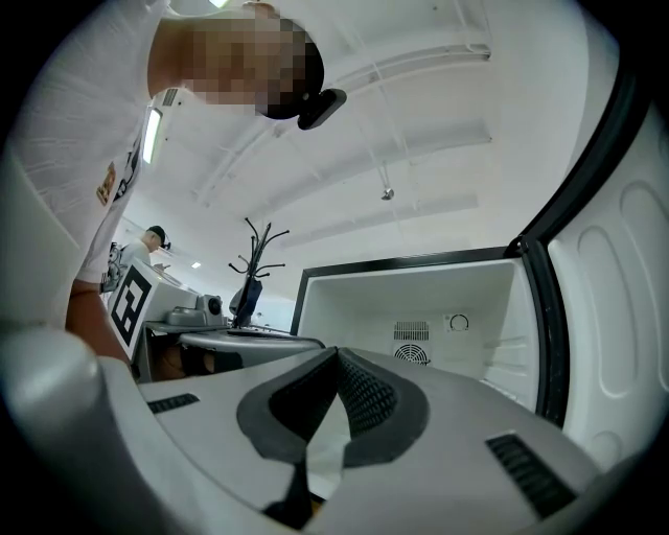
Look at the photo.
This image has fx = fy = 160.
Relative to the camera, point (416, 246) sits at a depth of 13.6 feet.
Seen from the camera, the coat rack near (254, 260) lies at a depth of 3.5 feet.
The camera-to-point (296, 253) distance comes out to 18.3 feet.
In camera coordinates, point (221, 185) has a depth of 10.4 feet.
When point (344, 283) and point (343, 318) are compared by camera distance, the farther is point (343, 318).
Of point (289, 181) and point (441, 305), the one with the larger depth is point (289, 181).
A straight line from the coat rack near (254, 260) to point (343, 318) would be 2.9 feet long.
